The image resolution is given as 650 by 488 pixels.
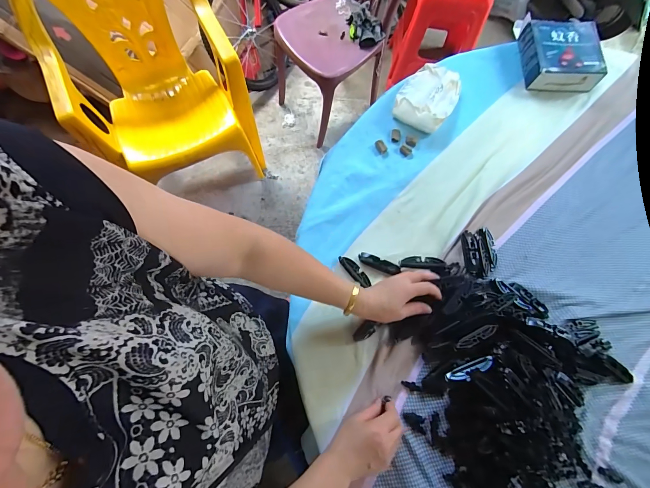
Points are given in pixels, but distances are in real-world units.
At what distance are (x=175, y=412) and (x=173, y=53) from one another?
144.0cm

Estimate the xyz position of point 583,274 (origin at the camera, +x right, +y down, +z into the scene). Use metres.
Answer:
(0.473, 0.057, 0.566)

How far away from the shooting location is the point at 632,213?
619mm

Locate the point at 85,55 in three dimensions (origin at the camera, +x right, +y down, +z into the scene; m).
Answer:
(-1.070, -0.844, 1.380)

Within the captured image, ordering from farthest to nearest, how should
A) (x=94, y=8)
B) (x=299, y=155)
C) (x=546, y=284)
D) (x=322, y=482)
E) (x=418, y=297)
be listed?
(x=299, y=155) → (x=94, y=8) → (x=546, y=284) → (x=418, y=297) → (x=322, y=482)

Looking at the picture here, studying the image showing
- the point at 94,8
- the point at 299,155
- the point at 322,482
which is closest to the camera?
the point at 322,482

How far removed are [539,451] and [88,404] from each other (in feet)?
1.808

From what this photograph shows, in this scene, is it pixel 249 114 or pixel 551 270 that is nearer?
pixel 551 270

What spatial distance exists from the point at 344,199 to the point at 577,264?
449 millimetres

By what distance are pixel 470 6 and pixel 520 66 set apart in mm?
939

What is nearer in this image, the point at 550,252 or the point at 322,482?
the point at 322,482

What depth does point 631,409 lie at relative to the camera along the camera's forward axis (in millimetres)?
506

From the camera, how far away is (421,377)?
50.6cm

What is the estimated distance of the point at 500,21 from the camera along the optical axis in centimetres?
210.9

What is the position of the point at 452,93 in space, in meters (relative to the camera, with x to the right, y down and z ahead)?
(0.269, -0.319, 0.654)

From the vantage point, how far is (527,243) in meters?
0.588

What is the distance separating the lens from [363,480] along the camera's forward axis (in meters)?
0.461

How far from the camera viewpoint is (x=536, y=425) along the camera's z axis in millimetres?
445

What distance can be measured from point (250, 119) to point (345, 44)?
505mm

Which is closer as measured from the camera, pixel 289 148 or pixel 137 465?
pixel 137 465

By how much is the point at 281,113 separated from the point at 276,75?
0.229 meters

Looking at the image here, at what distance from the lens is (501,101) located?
0.680 m

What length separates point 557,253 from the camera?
0.581m
